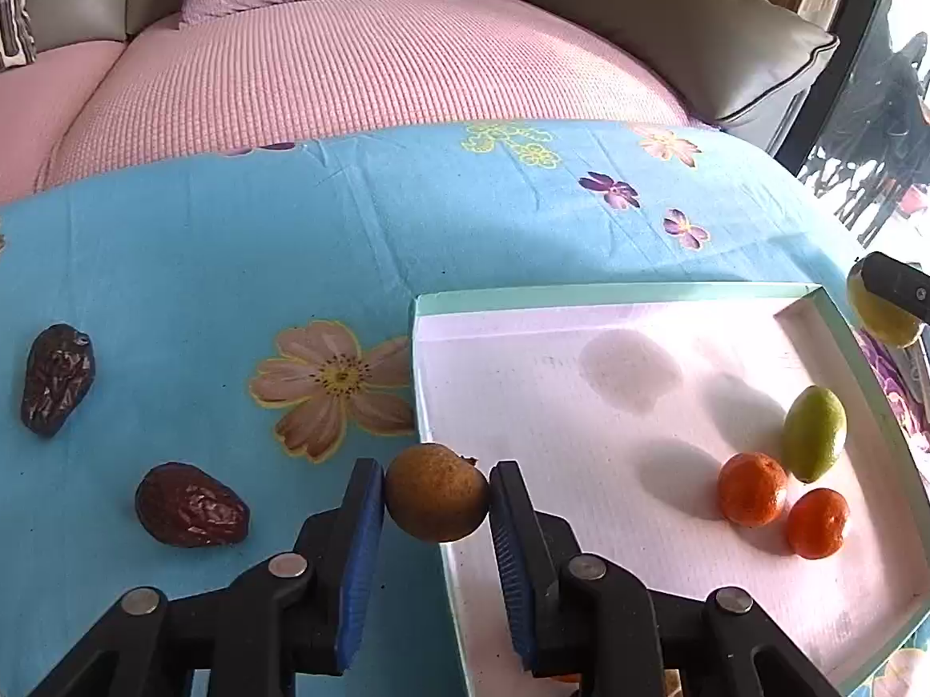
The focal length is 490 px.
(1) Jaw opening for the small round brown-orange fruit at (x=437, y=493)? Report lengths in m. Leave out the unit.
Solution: 0.025
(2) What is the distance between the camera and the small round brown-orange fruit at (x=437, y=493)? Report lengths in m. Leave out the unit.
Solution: 0.108
